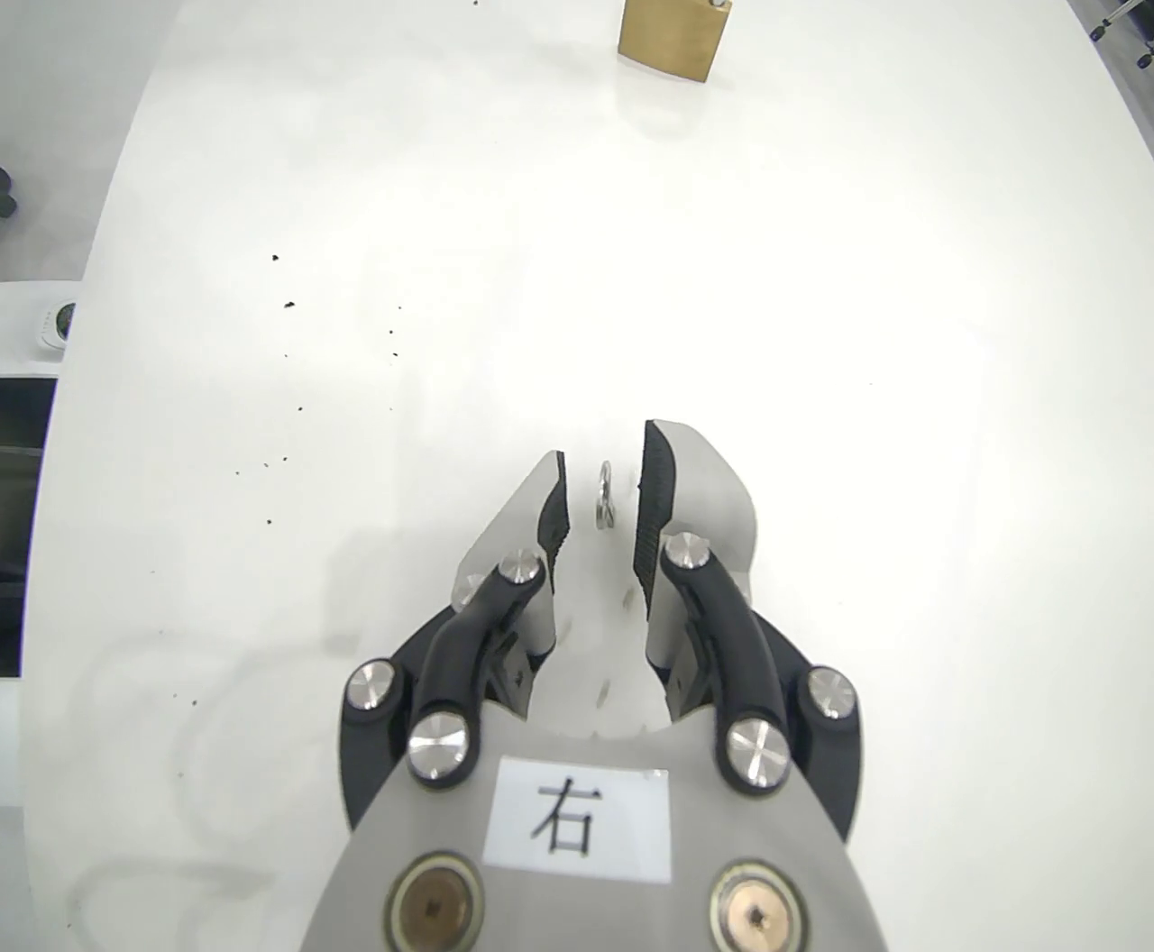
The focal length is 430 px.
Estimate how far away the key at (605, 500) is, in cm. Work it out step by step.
Physical size ≈ 2.3 cm
Edge pixels: (605, 461), (605, 528)
Size in the image = 528 - 461 = 67 px
Distance from the camera = focal length * physical size / size in the image = 430 * 2.3 / 67 = 14.8 cm
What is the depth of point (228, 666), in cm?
12.7
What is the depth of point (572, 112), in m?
0.183
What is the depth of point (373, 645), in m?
0.131
